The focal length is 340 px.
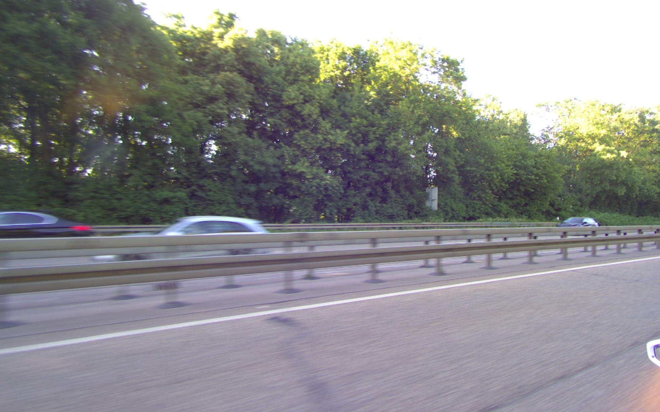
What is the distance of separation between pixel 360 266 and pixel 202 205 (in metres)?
14.7

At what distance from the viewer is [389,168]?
27.3 m

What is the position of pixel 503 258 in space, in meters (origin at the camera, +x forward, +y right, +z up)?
(11.18, 5.66, -1.64)

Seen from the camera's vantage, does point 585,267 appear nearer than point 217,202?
Yes

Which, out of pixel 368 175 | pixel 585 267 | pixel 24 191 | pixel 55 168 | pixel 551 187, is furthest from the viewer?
pixel 551 187

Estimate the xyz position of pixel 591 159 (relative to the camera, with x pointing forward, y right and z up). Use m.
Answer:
(44.63, 34.05, 5.80)

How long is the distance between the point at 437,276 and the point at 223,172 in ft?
58.7

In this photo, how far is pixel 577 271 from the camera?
817cm

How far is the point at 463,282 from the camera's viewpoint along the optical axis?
676 cm

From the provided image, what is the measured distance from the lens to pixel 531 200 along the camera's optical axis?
1522 inches

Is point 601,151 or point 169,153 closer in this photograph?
point 169,153

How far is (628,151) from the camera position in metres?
53.8

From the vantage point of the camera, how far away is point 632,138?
5527 centimetres

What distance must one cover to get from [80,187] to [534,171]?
141 feet

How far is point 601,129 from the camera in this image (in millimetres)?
47675

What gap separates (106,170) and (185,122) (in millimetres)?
4929

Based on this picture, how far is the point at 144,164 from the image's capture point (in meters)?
19.6

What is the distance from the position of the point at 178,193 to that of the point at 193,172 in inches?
81.8

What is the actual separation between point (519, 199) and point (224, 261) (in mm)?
39498

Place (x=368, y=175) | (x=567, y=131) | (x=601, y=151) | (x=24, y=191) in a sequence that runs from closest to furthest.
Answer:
1. (x=24, y=191)
2. (x=368, y=175)
3. (x=601, y=151)
4. (x=567, y=131)

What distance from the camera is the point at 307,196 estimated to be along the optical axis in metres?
24.1

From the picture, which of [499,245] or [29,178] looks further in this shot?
[29,178]

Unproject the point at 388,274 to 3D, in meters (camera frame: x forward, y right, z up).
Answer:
(8.12, 1.38, -1.55)
